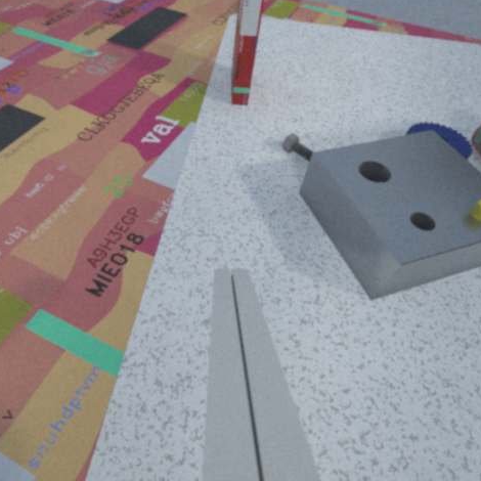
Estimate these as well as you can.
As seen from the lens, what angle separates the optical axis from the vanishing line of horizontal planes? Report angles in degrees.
52
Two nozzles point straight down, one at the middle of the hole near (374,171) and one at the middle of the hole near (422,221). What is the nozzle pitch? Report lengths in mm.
41
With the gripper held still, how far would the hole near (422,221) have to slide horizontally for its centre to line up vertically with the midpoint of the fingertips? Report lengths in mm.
121
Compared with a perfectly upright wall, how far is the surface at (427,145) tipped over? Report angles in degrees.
90
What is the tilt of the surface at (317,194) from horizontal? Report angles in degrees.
90
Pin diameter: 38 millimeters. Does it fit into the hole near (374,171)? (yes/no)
no
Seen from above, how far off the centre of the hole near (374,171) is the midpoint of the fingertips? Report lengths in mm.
132
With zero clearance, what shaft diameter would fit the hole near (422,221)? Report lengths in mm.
13
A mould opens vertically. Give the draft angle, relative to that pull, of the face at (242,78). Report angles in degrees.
0
